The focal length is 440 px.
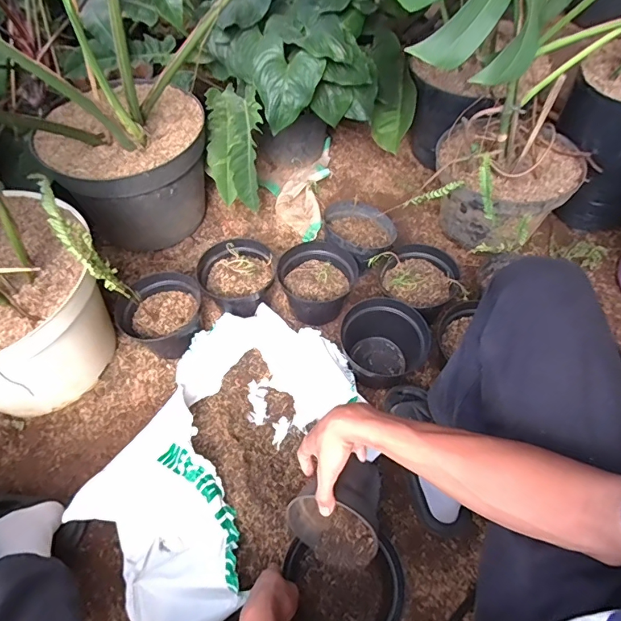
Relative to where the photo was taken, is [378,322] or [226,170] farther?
[226,170]

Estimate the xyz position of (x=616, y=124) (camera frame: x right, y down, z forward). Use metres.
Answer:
(0.643, -0.392, 0.923)

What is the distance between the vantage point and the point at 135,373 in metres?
0.925

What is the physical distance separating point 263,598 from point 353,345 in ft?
1.816

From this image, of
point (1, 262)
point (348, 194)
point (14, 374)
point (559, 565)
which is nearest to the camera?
point (559, 565)

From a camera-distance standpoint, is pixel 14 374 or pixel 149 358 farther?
pixel 149 358

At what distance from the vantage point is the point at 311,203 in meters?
1.181

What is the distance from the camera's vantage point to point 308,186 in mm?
1188

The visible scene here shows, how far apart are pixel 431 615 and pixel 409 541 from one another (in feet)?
0.346

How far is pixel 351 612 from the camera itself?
2.098ft

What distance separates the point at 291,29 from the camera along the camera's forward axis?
926 mm

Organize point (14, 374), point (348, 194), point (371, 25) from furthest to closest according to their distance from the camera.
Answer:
point (348, 194) → point (371, 25) → point (14, 374)

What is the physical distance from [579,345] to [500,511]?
0.175m

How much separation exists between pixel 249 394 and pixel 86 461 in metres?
0.325

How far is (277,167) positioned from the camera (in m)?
1.289

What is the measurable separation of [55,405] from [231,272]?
0.433m

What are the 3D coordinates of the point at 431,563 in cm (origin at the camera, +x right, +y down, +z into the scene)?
(20.0, 41.9, 72.6)

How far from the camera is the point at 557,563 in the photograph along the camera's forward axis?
410 millimetres

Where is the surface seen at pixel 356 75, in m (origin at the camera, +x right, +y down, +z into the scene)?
(0.102, -0.515, 0.964)

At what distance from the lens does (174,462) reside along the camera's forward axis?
75.9cm

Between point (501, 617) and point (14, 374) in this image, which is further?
point (14, 374)

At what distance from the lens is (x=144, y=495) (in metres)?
0.740

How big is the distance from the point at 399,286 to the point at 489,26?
1.595 feet
